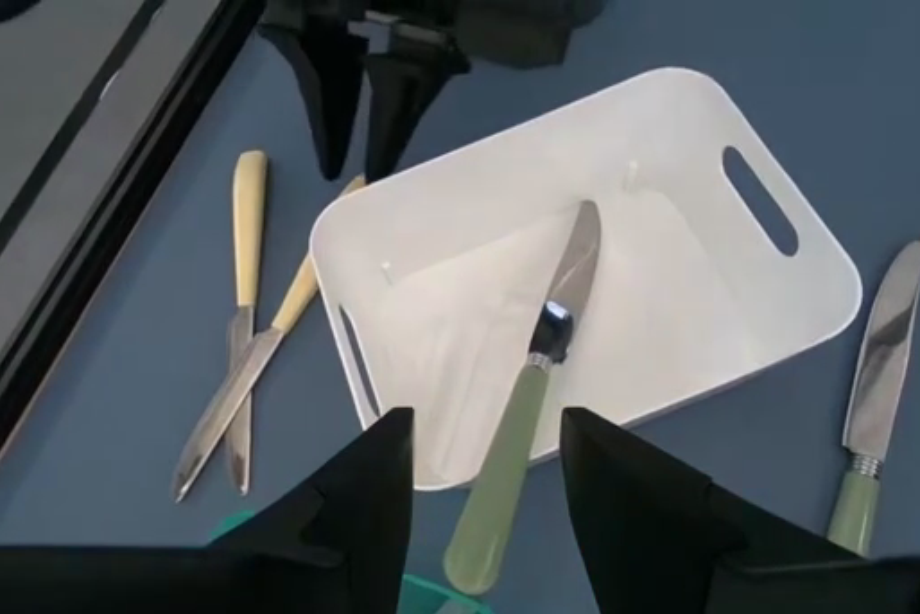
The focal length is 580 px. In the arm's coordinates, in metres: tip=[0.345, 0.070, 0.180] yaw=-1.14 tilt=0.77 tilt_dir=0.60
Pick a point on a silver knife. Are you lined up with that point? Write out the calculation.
Silver knife: at (883, 359)
Spot straight below the gripper: (512, 505)
Error right in the image ≈ 0.178 m
Error up in the image ≈ 0.071 m
Image right, in the arm's axes = (cos(yaw), sin(yaw)) = (cos(-1.14), sin(-1.14)) = (0.418, -0.909)
Image up, in the arm's axes = (-sin(yaw), cos(yaw)) = (0.909, 0.418)
Move = error right × image right + error up × image up = 0.178 × (0.418, -0.909) + 0.071 × (0.909, 0.418) = (0.139, -0.132) m
Goal = tip + move = (0.345, 0.070) + (0.139, -0.132) = (0.484, -0.062) m
Distance to move = √(0.139² + (-0.132)²) = 0.192 m
Lined up (within 0.02 m)? 0.192 ≥ 0.02, so no
